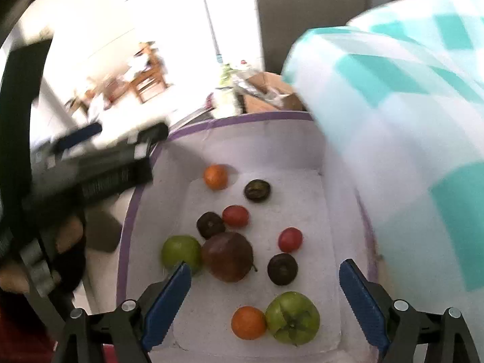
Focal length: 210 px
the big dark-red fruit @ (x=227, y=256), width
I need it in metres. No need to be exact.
Approx. 0.07 metres.
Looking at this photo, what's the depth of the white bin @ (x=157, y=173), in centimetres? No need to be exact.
Approx. 28 centimetres.
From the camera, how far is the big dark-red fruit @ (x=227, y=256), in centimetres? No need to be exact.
Approx. 24 centimetres.
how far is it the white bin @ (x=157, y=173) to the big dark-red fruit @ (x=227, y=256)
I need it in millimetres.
Approx. 162 millimetres.
